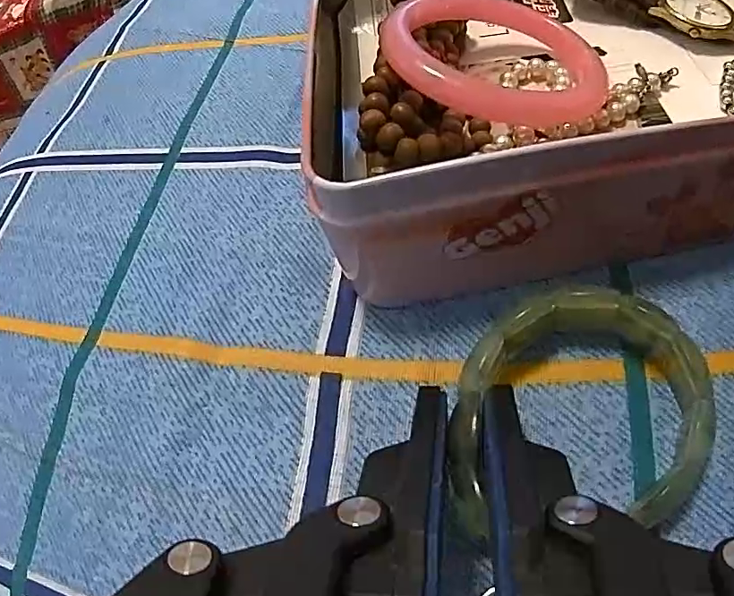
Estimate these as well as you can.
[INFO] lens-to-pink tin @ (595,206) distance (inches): 4.7
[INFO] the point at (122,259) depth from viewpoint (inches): 6.7
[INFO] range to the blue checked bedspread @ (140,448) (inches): 5.2
